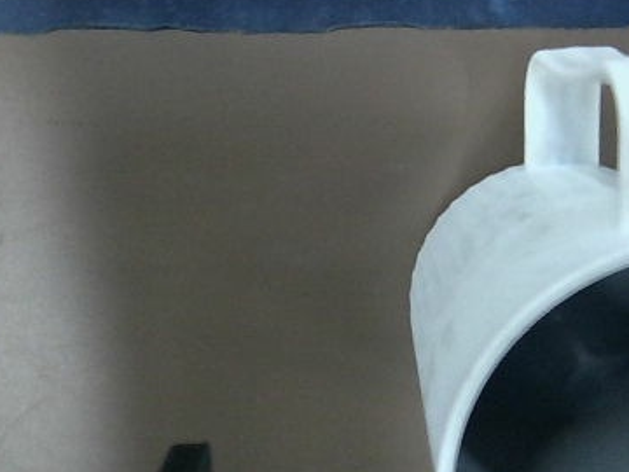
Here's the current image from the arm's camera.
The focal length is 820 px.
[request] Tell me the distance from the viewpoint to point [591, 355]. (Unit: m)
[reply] Estimated at 0.221 m.
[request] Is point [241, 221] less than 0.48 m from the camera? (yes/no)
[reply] Yes.
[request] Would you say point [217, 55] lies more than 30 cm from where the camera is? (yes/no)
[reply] No.
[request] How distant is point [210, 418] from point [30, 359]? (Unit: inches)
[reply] Best guess: 2.1 in.
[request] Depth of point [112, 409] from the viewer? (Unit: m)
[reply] Somewhere near 0.244 m.
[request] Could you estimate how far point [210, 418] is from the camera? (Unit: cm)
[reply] Roughly 24.3 cm.
